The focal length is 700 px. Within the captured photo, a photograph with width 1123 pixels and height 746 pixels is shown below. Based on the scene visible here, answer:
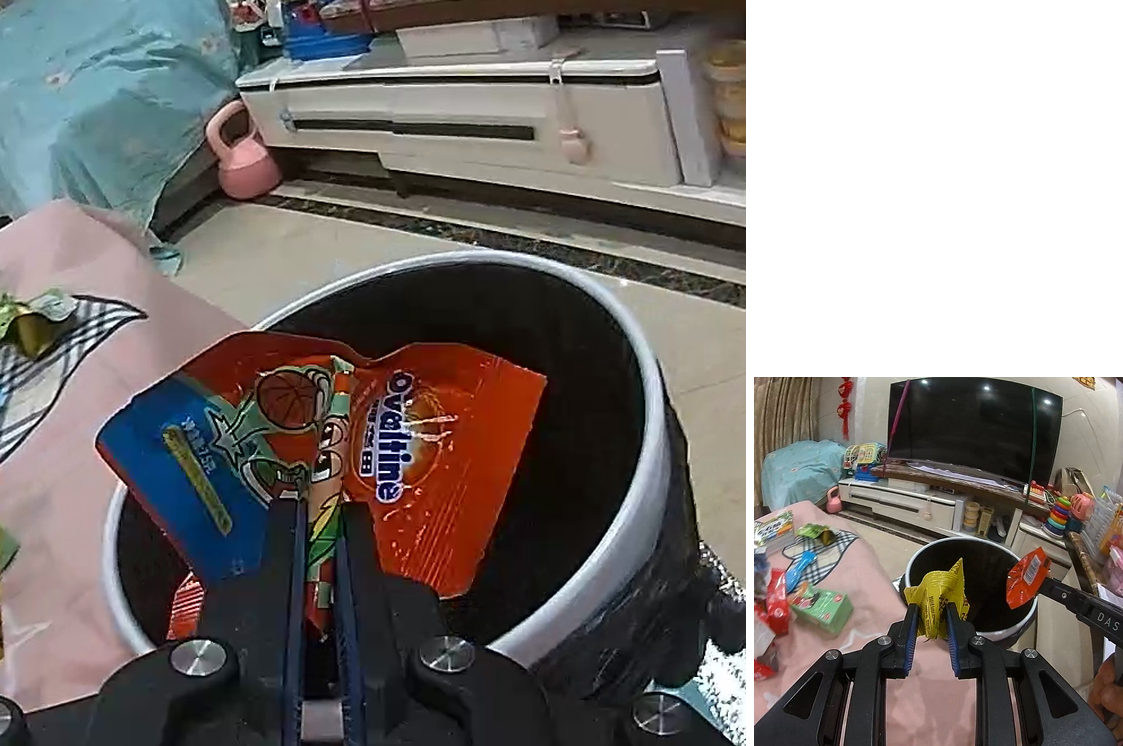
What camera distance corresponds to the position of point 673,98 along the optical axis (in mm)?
869

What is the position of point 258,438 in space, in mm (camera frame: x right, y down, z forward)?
(-21, 12, 126)

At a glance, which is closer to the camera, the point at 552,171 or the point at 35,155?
the point at 552,171

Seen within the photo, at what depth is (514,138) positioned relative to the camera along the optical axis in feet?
3.676

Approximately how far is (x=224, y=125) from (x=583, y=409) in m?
1.665

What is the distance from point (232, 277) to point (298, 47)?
57.6 centimetres

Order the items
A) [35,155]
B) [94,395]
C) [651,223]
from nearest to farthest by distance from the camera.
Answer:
[94,395] < [651,223] < [35,155]

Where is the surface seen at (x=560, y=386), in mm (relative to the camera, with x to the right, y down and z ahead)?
(79, 6, 286)

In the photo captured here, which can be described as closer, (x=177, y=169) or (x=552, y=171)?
(x=552, y=171)

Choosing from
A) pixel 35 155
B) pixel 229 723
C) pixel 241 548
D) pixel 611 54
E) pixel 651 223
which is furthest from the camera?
pixel 35 155

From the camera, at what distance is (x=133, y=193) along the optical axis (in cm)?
167.5

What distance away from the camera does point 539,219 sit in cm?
124.4

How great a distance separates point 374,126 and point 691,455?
3.077ft

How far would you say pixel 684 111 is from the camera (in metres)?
0.873

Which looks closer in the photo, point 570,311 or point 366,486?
point 366,486

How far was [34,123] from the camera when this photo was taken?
1608 mm

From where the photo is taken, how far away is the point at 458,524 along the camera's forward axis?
127mm

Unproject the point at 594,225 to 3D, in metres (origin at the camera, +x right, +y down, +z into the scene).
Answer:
(0.390, -0.251, 1.156)

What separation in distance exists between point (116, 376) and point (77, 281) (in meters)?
0.186

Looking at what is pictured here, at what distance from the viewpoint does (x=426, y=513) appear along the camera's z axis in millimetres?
127

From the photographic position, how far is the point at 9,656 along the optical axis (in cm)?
23.7

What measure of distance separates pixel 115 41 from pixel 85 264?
1390mm

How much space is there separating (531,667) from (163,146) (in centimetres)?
174.5
